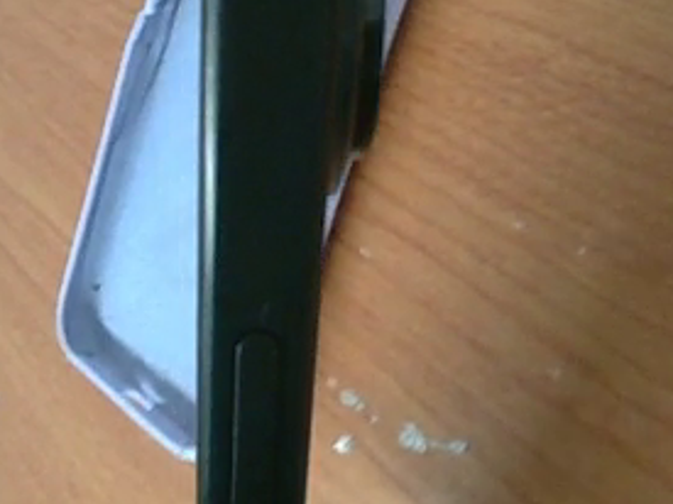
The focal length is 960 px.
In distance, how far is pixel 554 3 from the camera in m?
0.172

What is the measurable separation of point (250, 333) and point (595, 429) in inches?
4.43

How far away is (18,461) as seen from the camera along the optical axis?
269 millimetres

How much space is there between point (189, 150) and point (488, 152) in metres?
0.080

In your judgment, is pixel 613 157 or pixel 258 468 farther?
pixel 613 157

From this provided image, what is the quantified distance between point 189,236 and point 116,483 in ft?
0.222

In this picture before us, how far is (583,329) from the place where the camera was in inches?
6.39

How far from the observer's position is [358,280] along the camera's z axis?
0.637 ft

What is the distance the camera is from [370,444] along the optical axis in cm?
18.8

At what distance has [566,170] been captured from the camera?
0.550ft

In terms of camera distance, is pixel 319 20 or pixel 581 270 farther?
pixel 581 270

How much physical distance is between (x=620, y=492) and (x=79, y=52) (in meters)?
0.190

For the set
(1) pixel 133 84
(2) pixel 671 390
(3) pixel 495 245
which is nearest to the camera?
(2) pixel 671 390

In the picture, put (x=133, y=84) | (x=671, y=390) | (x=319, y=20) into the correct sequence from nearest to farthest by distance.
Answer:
(x=319, y=20) < (x=671, y=390) < (x=133, y=84)

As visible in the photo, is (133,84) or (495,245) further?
(133,84)

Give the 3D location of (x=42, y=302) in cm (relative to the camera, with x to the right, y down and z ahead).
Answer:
(-8.5, 1.4, 27.0)

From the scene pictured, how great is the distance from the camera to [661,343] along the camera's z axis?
0.505 ft

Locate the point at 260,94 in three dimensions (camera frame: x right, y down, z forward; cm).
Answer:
(-0.4, -0.9, 5.4)

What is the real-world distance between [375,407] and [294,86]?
14.0cm

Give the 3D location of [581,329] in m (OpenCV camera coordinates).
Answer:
(0.040, 0.013, 0.163)

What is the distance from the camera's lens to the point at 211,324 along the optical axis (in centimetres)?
6.0

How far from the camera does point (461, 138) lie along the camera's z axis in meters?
0.182

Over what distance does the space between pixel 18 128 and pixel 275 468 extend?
0.812 ft
